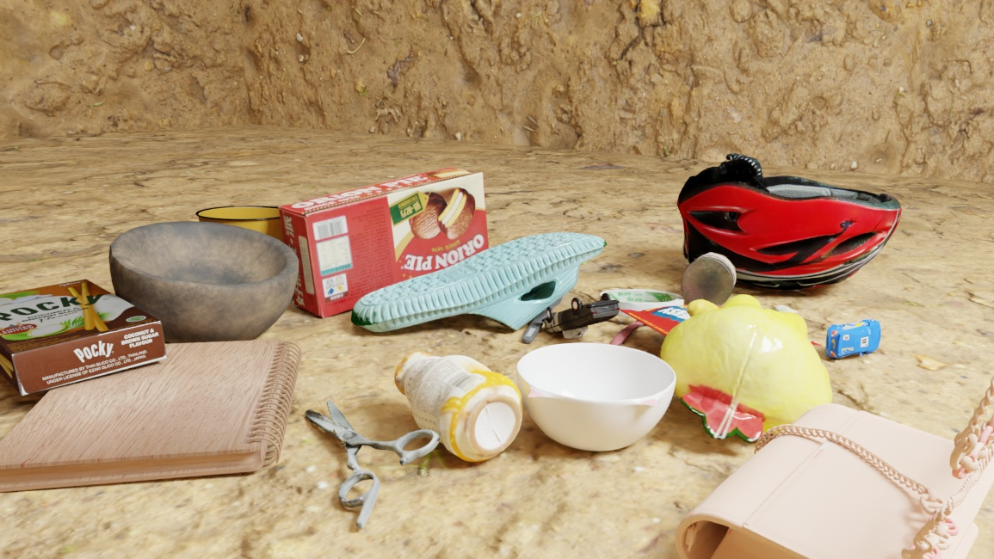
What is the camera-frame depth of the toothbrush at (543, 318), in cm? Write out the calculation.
Edge pixels: (560, 299), (521, 342)
True size across the view ≈ 6.2 cm
Size in the image = √((560 - 521)² + (342 - 299)²) = 58 px
Focal length ≈ 790 px
Distance = focal length · true size / size in the image = 790 · 6.2 / 58 = 84.4 cm
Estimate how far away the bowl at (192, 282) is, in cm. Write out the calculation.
Edge pixels: (111, 281), (297, 281)
True size across the view ≈ 17.4 cm
Size in the image = 297 - 111 = 186 px
Distance = focal length · true size / size in the image = 790 · 17.4 / 186 = 73.9 cm
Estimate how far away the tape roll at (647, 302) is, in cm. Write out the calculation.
Edge pixels: (601, 298), (684, 300)
True size across the view ≈ 9.1 cm
Size in the image = √((684 - 601)² + (300 - 298)²) = 83 px
Distance = focal length · true size / size in the image = 790 · 9.1 / 83 = 86.6 cm
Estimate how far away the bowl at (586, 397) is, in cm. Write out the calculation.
Edge pixels: (517, 385), (675, 385)
True size across the view ≈ 11.5 cm
Size in the image = 675 - 517 = 158 px
Distance = focal length · true size / size in the image = 790 · 11.5 / 158 = 57.5 cm
